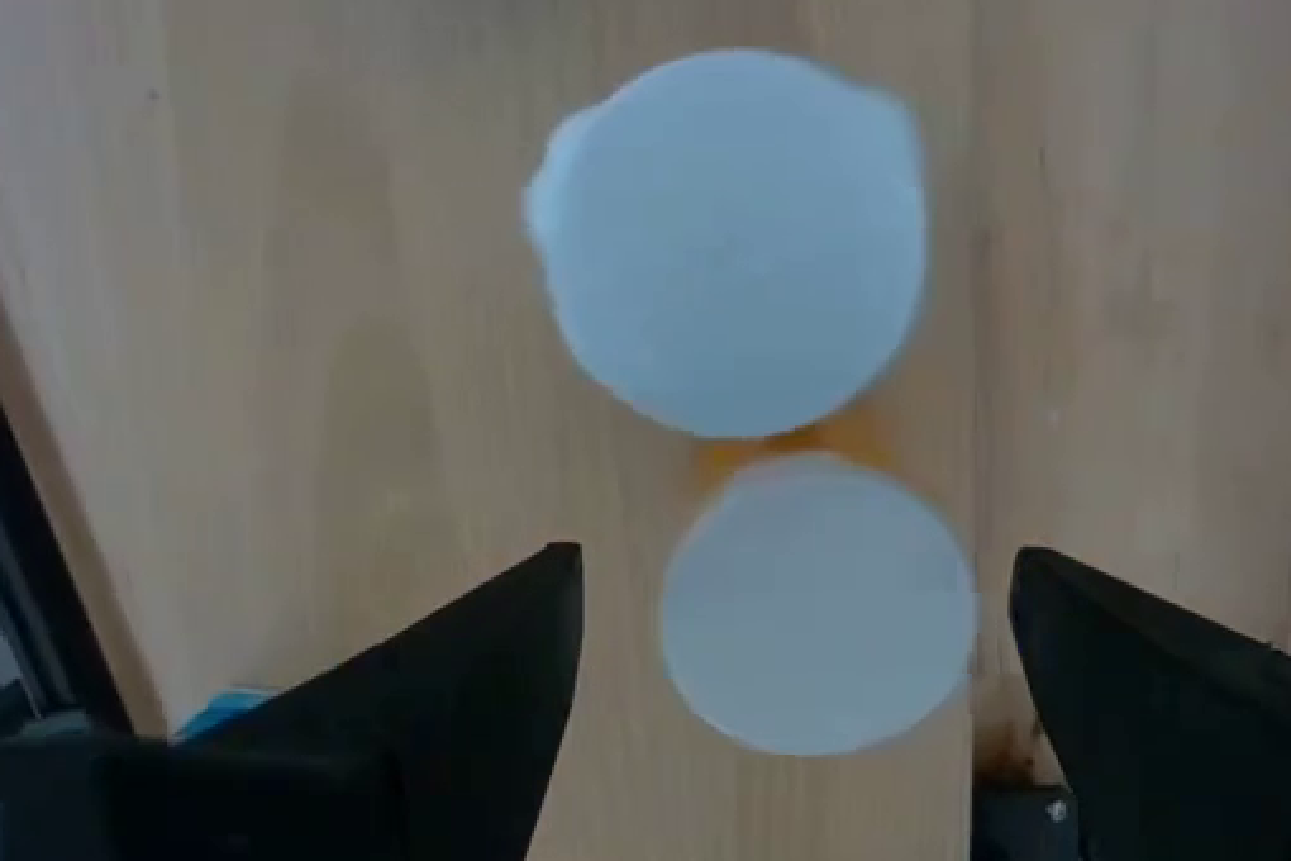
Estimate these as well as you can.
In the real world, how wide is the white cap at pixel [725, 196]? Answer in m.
0.039 m.
